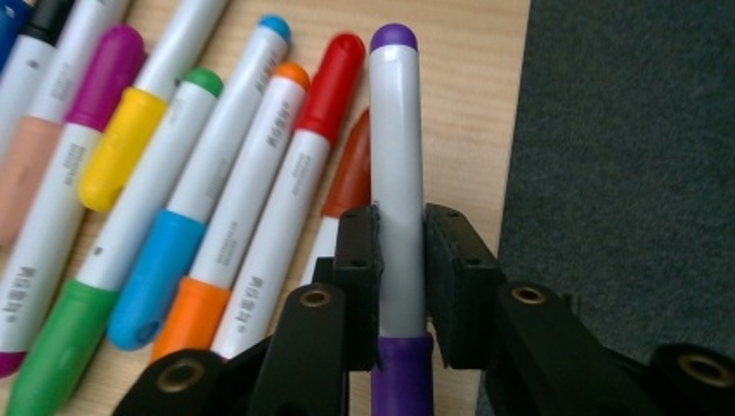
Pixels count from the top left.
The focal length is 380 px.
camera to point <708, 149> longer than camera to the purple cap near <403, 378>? yes
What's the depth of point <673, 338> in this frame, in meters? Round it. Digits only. 0.74
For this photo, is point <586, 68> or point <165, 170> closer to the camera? point <165, 170>
